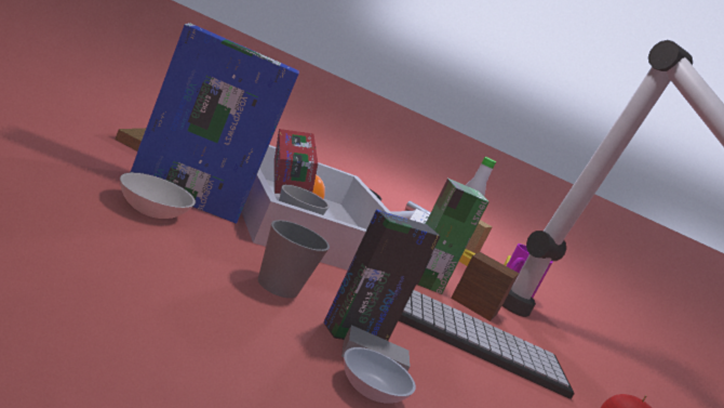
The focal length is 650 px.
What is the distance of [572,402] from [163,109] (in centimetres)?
77.4

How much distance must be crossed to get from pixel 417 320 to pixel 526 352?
0.674ft

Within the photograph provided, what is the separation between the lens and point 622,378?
1.21 m

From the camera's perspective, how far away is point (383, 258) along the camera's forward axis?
82.2 centimetres

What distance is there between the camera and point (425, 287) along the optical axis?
3.930 ft

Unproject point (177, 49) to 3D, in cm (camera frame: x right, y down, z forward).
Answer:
(-28.4, -23.8, 99.2)

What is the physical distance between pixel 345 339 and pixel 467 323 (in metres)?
0.30

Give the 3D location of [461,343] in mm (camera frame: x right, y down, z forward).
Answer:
(151, 212, 993)

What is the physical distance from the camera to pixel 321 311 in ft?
2.97

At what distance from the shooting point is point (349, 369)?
2.381 ft

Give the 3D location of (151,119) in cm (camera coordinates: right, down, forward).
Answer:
(-33.3, -13.3, 101.8)

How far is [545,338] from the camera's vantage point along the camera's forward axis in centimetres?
123.2

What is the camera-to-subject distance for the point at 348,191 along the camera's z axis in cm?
148.1

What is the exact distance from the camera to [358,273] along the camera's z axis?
0.83 m

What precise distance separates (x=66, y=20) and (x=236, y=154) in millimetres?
1576

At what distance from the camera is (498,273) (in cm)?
117.1
